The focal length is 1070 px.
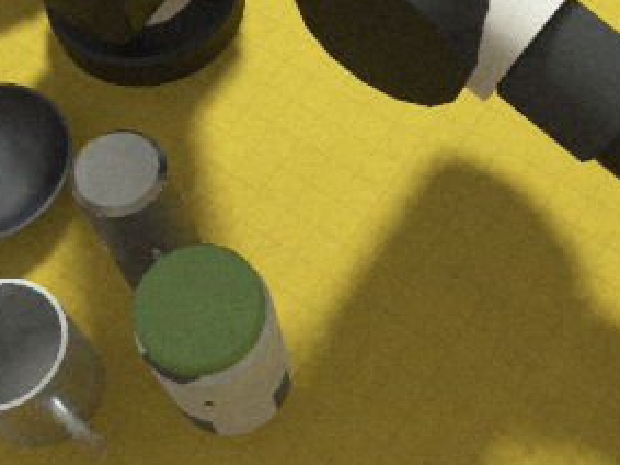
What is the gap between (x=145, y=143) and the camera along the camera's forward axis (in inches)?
22.99

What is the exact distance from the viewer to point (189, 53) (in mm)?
732

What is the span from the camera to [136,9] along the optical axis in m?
0.665

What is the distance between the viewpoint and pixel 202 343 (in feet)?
1.766

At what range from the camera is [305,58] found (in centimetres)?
75.7

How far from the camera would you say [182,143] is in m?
0.736

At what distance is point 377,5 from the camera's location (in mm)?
530

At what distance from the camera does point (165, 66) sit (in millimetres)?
733

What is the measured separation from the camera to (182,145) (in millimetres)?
735
